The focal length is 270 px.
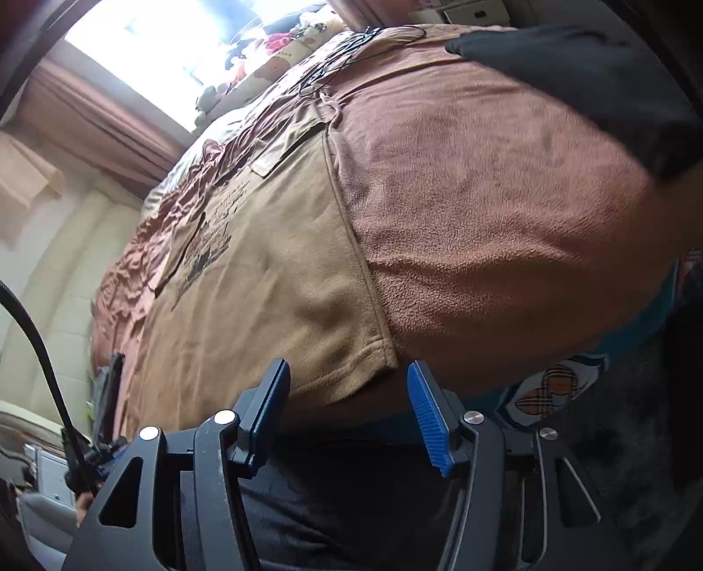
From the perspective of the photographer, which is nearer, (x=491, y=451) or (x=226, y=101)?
(x=491, y=451)

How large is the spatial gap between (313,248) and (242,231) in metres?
0.186

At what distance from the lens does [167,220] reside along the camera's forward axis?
0.875 metres

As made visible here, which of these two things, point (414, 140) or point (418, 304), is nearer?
point (418, 304)

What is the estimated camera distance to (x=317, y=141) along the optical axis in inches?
14.24

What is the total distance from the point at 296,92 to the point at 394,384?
80.6cm

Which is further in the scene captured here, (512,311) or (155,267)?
(155,267)

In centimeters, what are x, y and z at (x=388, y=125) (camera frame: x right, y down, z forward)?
(4.3, -21.0, 28.3)

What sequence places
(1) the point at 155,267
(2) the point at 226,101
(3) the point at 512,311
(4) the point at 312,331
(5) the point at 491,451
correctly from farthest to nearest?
(2) the point at 226,101 > (1) the point at 155,267 > (4) the point at 312,331 > (3) the point at 512,311 > (5) the point at 491,451

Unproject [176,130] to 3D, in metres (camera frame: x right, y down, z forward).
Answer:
(-1.260, -1.235, 1.422)

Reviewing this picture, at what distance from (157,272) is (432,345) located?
3.138 ft

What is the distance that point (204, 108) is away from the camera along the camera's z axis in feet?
4.418

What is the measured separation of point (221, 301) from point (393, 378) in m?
0.249

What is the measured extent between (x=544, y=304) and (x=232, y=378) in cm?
25.0

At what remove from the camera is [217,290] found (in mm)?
336

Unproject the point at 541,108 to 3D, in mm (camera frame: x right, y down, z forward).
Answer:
(172, -176, 161)

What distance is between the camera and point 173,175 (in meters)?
1.257

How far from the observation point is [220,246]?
16.11 inches

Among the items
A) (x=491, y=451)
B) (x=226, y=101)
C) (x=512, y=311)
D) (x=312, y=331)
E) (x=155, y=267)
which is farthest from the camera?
(x=226, y=101)

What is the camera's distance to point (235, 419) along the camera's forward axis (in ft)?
0.253

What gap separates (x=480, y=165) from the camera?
0.585 feet

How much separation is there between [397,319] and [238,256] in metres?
0.264

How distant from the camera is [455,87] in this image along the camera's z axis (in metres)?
0.250
